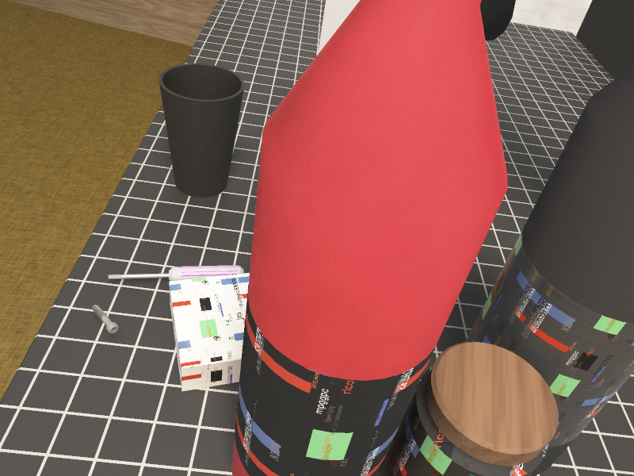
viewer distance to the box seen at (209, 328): 37.9 centimeters
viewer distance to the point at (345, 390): 21.5 centimeters
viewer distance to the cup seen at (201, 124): 47.1 centimeters
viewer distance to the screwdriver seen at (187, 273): 43.5 centimeters
